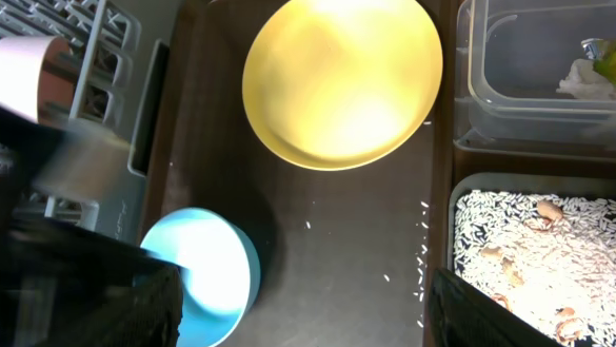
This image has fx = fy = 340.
[request] Could you figure out which of pixel [187, 168] and pixel [169, 325] is farther away?
[reply] pixel [187, 168]
[request] At what distance from the camera does pixel [323, 121] appear? (in cm) Number only.
[reply] 32.5
[request] the depth at pixel [350, 313]? (in cm) Number only.
[reply] 29.1
[request] Pixel [549, 280] is how far from the camera? (in cm) Number only.
[reply] 25.1
[request] How far back from the lens is pixel [474, 191]? (in cm) Number only.
[reply] 27.6
